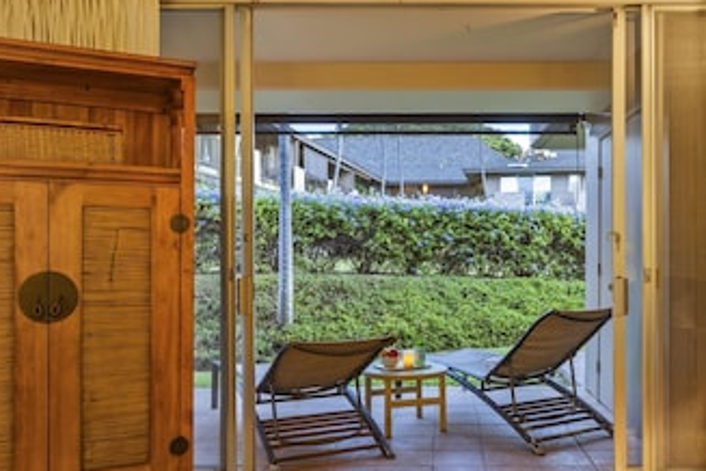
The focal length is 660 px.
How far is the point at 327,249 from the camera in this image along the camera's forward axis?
7.53 m

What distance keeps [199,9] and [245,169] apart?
0.81 m

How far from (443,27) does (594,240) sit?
2070 millimetres

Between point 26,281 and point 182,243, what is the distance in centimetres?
50

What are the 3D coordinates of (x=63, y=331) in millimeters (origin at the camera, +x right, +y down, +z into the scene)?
(-959, 334, 2471)

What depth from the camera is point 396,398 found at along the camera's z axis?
4425 mm

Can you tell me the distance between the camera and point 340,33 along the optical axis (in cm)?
396

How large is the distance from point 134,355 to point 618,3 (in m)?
2.65

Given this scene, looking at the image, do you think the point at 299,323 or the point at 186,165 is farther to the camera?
the point at 299,323

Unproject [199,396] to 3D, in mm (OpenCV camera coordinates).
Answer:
(-718, 790, 3398)

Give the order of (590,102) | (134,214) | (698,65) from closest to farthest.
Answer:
1. (134,214)
2. (698,65)
3. (590,102)

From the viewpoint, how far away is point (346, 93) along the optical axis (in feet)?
15.1

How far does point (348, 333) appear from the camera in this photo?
24.2ft

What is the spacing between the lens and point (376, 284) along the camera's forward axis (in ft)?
24.4

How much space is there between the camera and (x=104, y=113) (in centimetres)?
288

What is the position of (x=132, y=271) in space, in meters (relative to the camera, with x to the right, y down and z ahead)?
(-0.76, 0.13, 2.55)

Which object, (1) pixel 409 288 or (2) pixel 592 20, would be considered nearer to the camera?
(2) pixel 592 20

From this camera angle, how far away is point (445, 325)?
730 cm

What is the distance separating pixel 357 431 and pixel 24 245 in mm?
2208

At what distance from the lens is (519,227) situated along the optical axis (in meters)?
7.32

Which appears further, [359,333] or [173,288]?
[359,333]

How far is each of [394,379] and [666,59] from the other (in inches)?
93.3

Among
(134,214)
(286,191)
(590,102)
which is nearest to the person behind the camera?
(134,214)
